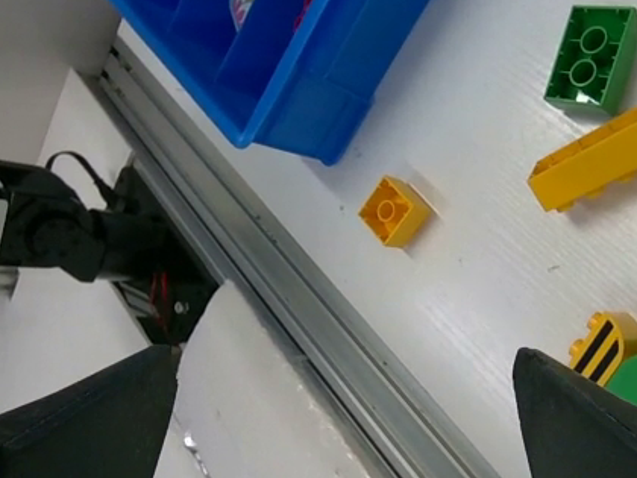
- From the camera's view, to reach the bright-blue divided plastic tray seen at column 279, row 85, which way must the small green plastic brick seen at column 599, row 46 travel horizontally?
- Left
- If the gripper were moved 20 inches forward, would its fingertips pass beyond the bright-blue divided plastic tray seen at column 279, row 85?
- Yep
